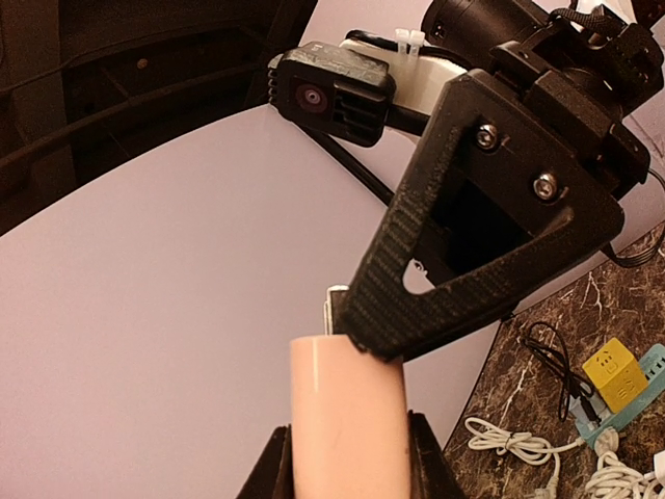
Would you say the point at (357, 232) lies more than 140 cm from where the camera is?
a: No b: Yes
a
What's the distance to the point at (353, 395) from the camera position?
a: 1.6 cm b: 14.2 cm c: 3.4 cm d: 6.9 cm
d
How far is the point at (357, 232) away from the point at (631, 296)?
a: 136.4 cm b: 93.4 cm c: 64.0 cm d: 43.8 cm
c
